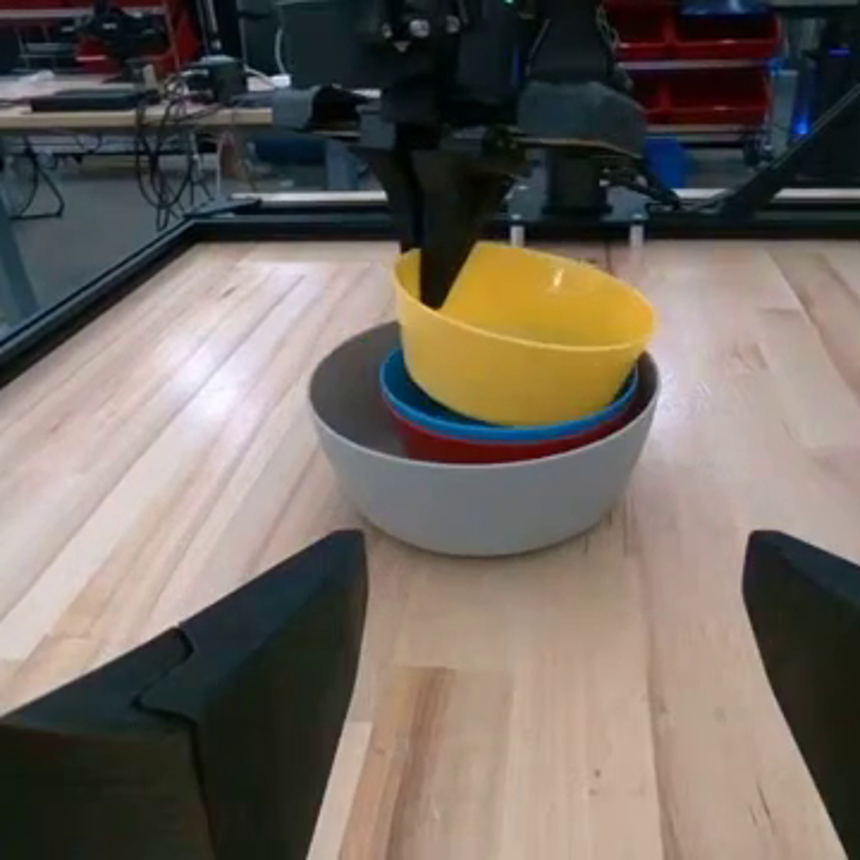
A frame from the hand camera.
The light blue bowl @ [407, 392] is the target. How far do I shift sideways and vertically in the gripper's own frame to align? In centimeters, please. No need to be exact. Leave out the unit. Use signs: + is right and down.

(-5, 4)

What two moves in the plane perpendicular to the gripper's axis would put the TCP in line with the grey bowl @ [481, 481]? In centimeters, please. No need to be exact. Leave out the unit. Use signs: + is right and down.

(-1, 6)

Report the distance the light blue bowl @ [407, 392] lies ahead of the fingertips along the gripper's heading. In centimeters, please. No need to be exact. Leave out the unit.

24

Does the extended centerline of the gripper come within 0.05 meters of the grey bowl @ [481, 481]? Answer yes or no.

no

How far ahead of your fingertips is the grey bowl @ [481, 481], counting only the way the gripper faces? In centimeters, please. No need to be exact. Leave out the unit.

18

